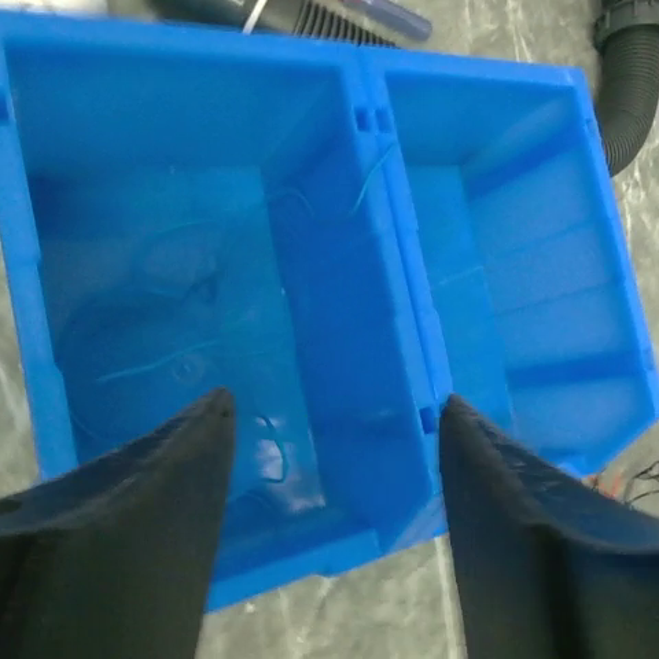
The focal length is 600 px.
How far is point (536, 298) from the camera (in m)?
0.38
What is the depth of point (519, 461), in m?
0.10
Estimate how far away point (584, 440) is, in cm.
36.7
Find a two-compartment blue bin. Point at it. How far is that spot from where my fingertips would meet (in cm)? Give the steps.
Where the fingertips would meet: pixel (336, 403), depth ~ 14.9 cm
Two-compartment blue bin: pixel (308, 216), depth ~ 31.0 cm
Ahead = object depth - fingertip depth = 31.0 - 14.9 = 16.1 cm
Right of the fingertips ~ -2.2 cm
Down from the fingertips ~ -7.9 cm
Straight-line distance = sqrt(ahead**2 + right**2 + down**2) = sqrt(16.1**2 + (-2.2)**2 + (-7.9)**2) = 18.1 cm
